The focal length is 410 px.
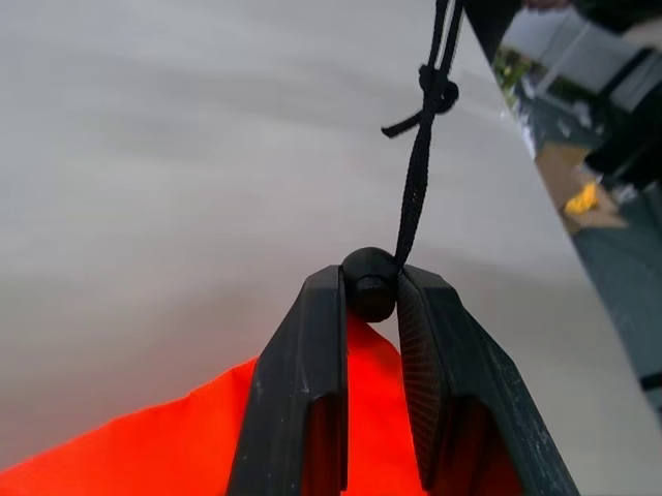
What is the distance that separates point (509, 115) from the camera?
0.364 meters

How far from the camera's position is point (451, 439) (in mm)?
64

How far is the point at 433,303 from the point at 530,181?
0.884 ft

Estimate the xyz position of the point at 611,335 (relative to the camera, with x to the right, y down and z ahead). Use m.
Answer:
(0.161, 0.049, 0.229)

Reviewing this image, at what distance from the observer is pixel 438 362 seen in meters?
0.065

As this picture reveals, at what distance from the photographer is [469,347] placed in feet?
0.220

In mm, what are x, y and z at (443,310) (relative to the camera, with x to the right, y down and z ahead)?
(21, 11, 75)

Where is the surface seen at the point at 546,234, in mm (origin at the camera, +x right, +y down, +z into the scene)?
(144, -11, 269)

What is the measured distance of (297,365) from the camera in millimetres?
65

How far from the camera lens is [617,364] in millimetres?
217

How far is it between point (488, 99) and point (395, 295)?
0.337 m

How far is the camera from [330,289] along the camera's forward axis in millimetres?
84

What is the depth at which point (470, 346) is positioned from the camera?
67 mm

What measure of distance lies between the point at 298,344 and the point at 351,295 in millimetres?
30

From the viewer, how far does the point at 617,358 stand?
21.9 cm

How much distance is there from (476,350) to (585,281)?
230 mm
